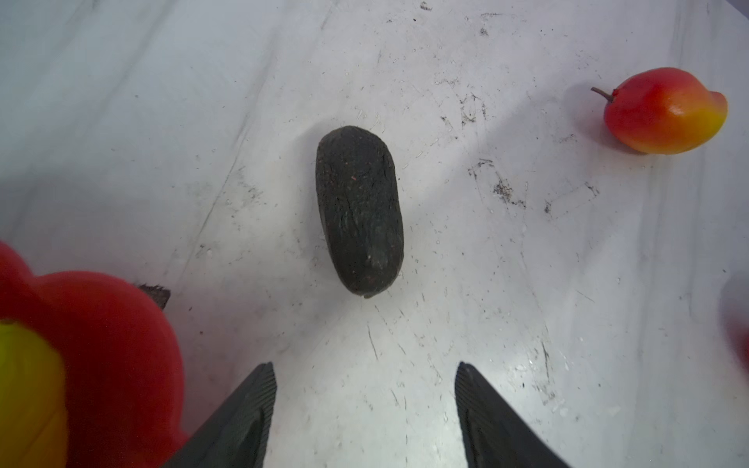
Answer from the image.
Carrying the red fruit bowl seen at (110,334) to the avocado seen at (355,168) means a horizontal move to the right in the frame.
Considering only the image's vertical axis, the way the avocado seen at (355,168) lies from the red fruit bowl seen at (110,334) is up.
